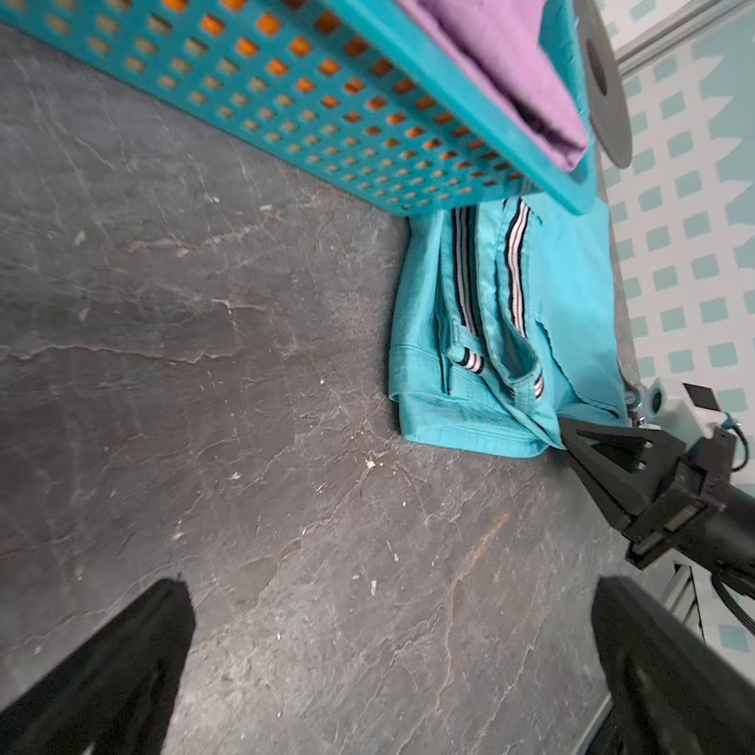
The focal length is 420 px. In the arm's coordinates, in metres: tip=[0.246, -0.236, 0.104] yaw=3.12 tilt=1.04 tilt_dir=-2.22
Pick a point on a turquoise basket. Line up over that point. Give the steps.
Turquoise basket: pixel (327, 80)
Spot straight below the gripper: (211, 571)
Gap right in the image ≈ -0.008 m, after correcting for the viewing angle (in raw pixels, the point is right of the landing spot)
Gap up in the image ≈ 0.153 m
Image right, in the arm's axes = (cos(yaw), sin(yaw)) = (cos(3.12), sin(3.12)) = (-1.000, 0.022)
Image up, in the arm's axes = (-sin(yaw), cos(yaw)) = (-0.022, -1.000)
Move = gap right × image right + gap up × image up = -0.008 × (-1.000, 0.022) + 0.153 × (-0.022, -1.000) = (0.005, -0.153) m
New position = tip + move = (0.246, -0.236) + (0.005, -0.153) = (0.251, -0.389) m
Distance to move = √(0.005² + (-0.153)²) = 0.153 m
Lined up to begin with (within 0.02 m)? 0.153 ≥ 0.02, so no
